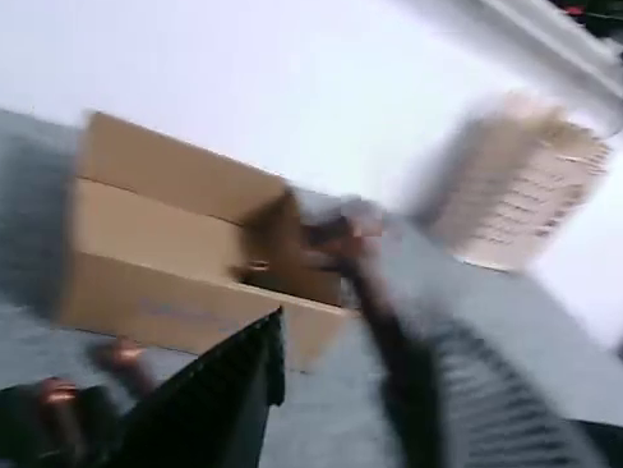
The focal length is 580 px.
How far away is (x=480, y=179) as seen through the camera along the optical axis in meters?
0.65

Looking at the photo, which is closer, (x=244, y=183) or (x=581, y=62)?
(x=244, y=183)

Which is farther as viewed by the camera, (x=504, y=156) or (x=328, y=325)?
(x=504, y=156)

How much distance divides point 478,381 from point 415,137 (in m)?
0.54

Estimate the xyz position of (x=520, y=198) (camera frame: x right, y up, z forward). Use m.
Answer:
(0.236, 0.040, 0.648)

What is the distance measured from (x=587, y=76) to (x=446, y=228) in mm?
250

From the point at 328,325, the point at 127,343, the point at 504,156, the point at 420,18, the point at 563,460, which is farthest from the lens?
the point at 504,156

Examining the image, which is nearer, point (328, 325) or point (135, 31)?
point (328, 325)

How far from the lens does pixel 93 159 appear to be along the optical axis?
15.17 inches

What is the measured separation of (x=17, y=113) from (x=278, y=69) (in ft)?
0.69

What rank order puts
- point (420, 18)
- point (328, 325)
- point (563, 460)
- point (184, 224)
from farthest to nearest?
point (420, 18), point (184, 224), point (328, 325), point (563, 460)

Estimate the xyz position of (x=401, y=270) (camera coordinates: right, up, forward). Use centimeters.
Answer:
(8.4, -3.4, 53.7)

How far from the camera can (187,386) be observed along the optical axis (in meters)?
0.10

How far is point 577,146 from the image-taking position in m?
0.68

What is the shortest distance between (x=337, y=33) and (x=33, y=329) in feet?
1.19

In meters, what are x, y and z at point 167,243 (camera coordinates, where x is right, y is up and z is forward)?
(-0.094, -0.006, 0.379)

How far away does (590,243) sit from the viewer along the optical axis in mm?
898

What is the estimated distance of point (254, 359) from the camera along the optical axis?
113 mm

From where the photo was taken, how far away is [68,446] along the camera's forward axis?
218 millimetres

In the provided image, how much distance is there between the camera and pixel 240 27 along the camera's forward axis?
0.47 metres

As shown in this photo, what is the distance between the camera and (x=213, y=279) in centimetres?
28.5

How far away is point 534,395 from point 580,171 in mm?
638

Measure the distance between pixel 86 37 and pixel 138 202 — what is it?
12.7 cm
